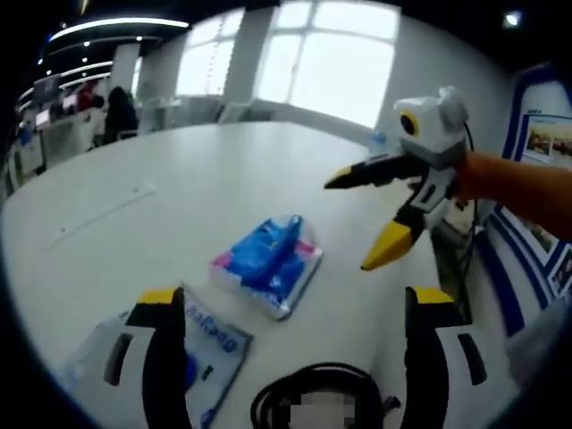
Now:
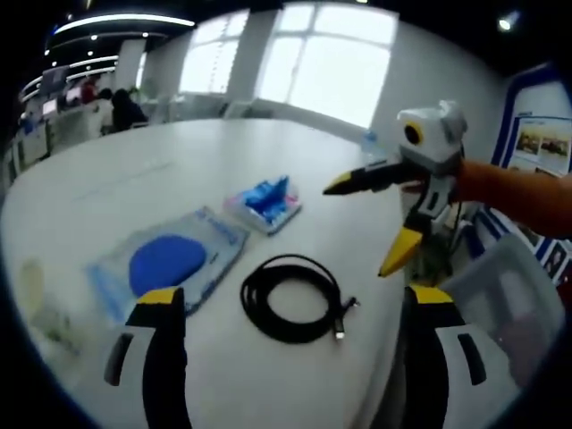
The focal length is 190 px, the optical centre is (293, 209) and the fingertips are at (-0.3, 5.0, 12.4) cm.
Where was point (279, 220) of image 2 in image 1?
[292, 295]
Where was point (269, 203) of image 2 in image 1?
[278, 262]
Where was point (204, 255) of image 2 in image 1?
[192, 366]
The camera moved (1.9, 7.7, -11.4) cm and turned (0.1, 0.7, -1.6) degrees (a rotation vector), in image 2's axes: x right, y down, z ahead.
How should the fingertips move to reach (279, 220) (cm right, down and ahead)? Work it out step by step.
Match in image 1: (292, 295)
Lens distortion: small
With the camera's turn undone = (292, 295) rotated by (-0.1, -0.7, 1.6) degrees = (287, 295)
Disparity in y = 295 - 220 = 75 px
Pixels from centre = 295 - 209 = 86 px
Depth = (focal length * move down - pixels from centre * move ahead) / disparity = (190 * 7.7 - 86 * (-11.4)) / 75 = (1463 - (-980.4)) / 75 = 2443.4 / 75 = 32.6 cm
Right of the camera = (x - centre x) * depth / focal length = (279 - 293) * 32.6 / 190 = -2.4 cm
Down from the camera = (y - centre y) * depth / focal length = (220 - 209) * 32.6 / 190 = 1.9 cm
Offset = (right, down, depth) - fingertips = (-2.4, 1.9, 32.6) - (-0.3, 5.0, 12.4) = (-2.1, -3.1, 20.2) cm
Is that point where the fingertips would close? no
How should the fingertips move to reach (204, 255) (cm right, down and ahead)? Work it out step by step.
Match in image 1: (192, 366)
Lens distortion: too large to triangulate
Depth by eye ≈ 21.3 cm
Right of the camera ≈ -11.1 cm
Down from the camera ≈ 5.6 cm
Offset = (right, down, depth) - fingertips = (-11.1, 5.6, 21.3) - (-0.3, 5.0, 12.4) = (-10.8, 0.6, 8.9) cm
Is that point where the fingertips would close? no
